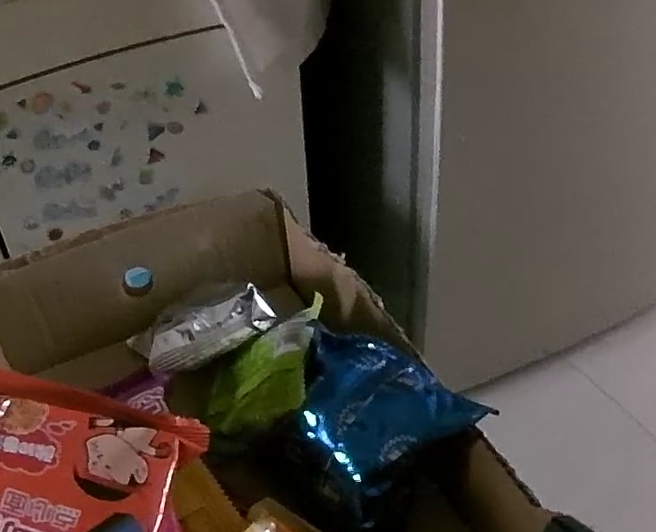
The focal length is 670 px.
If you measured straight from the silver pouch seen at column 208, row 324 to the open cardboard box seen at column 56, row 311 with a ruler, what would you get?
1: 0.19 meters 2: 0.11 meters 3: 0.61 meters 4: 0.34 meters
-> 2: 0.11 meters
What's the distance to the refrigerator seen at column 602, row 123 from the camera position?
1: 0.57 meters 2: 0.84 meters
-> 1: 0.57 meters
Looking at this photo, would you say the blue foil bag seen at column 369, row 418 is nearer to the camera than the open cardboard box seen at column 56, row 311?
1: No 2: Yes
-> 2: Yes
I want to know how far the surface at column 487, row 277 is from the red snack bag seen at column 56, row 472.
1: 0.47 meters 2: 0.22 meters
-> 1: 0.47 meters
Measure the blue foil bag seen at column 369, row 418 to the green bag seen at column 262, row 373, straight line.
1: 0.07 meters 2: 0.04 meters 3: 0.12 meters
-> 1: 0.07 meters
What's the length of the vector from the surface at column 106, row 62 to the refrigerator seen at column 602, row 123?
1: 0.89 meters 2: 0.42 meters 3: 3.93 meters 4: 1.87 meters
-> 2: 0.42 meters
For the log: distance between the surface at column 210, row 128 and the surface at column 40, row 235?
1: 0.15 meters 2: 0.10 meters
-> 1: 0.15 meters
